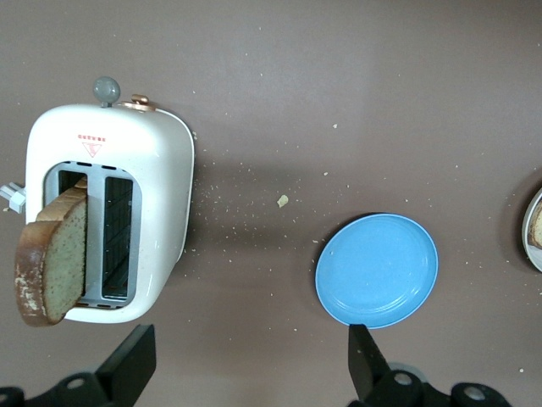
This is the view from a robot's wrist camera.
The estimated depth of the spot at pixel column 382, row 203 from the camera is 50.6 cm.
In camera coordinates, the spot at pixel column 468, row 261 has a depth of 54.8 cm.
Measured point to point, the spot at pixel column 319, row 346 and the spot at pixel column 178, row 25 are 53.6 cm apart.
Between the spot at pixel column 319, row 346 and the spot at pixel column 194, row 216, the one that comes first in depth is the spot at pixel column 194, row 216.
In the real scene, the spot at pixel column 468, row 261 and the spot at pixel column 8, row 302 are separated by 73.4 cm, point to point.
